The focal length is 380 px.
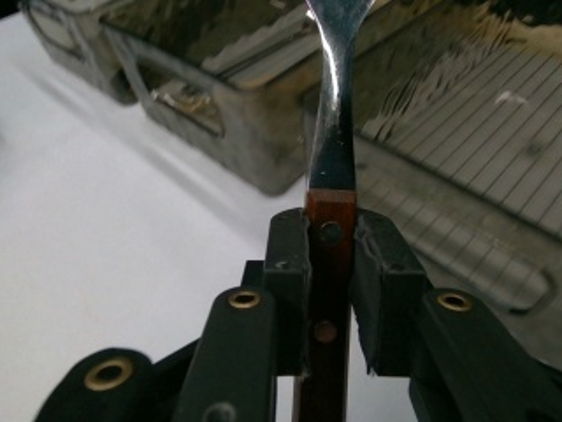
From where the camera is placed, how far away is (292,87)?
19.1cm

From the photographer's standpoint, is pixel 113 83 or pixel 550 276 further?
pixel 113 83

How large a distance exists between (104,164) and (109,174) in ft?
0.043

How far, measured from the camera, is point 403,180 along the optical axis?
140 millimetres

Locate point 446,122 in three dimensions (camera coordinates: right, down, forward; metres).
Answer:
(0.113, -0.060, 0.256)

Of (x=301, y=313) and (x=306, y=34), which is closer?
(x=301, y=313)

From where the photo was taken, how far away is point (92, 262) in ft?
0.730

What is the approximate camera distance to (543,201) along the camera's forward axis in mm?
207

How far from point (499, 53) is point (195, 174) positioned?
0.843 feet

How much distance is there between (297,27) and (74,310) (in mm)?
312

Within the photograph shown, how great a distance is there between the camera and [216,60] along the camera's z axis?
0.344 m

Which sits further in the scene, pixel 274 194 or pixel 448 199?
pixel 274 194

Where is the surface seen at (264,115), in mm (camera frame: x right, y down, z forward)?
(-8, -48, 190)

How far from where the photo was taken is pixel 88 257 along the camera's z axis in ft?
0.739

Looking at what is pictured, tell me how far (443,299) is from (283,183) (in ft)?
0.549

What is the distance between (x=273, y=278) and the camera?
7.2 centimetres

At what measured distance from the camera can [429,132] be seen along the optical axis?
0.824 ft

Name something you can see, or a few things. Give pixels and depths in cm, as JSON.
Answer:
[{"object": "fork", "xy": [331, 166], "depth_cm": 9.3}]
